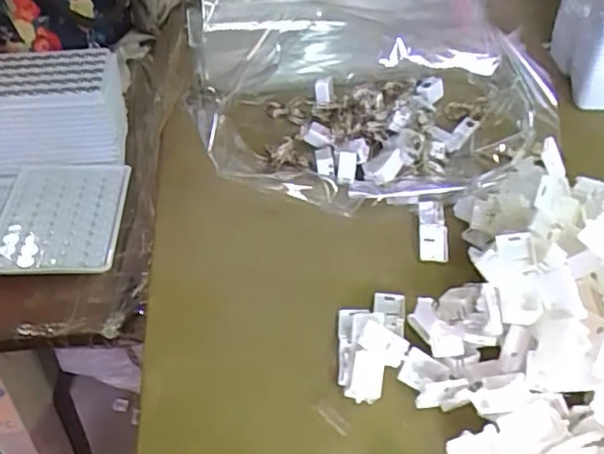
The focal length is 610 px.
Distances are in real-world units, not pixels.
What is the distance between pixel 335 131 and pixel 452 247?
130 mm

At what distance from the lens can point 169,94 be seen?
23.90 inches

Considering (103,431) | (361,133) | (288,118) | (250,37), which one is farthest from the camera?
(103,431)

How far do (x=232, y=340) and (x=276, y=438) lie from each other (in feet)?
0.229

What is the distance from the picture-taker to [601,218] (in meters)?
0.304

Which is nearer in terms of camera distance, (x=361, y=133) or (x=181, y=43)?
(x=361, y=133)

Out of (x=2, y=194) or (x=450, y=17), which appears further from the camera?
(x=450, y=17)

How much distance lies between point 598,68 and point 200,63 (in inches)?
15.15

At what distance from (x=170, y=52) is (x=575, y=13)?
1.413ft

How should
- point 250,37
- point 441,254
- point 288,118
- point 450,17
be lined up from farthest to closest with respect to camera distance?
point 450,17 > point 250,37 > point 288,118 > point 441,254

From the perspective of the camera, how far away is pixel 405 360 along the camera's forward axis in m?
0.354

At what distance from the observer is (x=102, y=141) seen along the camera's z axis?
52.6cm

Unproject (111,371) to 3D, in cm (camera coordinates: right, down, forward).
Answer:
(-33.7, 25.5, 108.0)

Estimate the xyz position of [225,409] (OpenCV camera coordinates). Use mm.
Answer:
(-43, 102, 342)

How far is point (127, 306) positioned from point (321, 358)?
16.4 centimetres

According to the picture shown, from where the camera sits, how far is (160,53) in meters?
0.690

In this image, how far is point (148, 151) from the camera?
55.6 centimetres

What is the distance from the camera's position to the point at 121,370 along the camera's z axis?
1.076m

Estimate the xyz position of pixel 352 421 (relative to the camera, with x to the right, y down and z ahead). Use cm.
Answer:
(2.8, 10.7, 33.9)

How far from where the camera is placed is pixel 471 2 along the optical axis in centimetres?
76.9

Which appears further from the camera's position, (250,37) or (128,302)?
(250,37)

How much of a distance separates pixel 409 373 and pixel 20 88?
1.311 ft

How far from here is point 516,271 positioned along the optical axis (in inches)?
12.94
